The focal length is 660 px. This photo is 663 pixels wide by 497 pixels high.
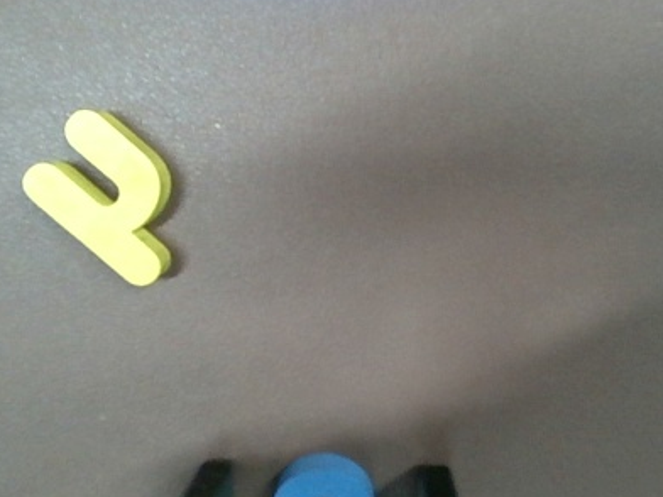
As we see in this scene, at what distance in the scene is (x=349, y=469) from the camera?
5.85 inches

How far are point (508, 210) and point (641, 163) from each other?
3.0cm

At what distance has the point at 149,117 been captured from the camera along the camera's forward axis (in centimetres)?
14.2

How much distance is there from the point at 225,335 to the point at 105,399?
0.033 meters

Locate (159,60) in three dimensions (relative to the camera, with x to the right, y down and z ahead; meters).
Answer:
(-0.036, -0.039, 0.140)

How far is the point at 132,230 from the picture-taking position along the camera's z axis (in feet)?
0.455

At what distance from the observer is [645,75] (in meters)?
0.133

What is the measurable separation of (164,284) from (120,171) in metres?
0.027

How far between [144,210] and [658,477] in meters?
0.131

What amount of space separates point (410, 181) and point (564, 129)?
0.112 ft

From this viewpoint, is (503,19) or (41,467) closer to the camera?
(503,19)

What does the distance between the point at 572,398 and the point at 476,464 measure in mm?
27

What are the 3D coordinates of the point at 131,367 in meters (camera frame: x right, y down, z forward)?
(-0.046, 0.027, 0.152)

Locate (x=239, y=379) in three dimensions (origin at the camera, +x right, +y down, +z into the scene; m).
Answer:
(-0.021, 0.030, 0.151)

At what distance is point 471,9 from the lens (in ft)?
0.438

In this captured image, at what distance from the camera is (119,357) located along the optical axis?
0.498 feet

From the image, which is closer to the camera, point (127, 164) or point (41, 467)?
point (127, 164)

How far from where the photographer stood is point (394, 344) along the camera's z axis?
5.78 inches

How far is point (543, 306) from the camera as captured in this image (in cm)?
14.3

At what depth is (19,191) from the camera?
0.147m
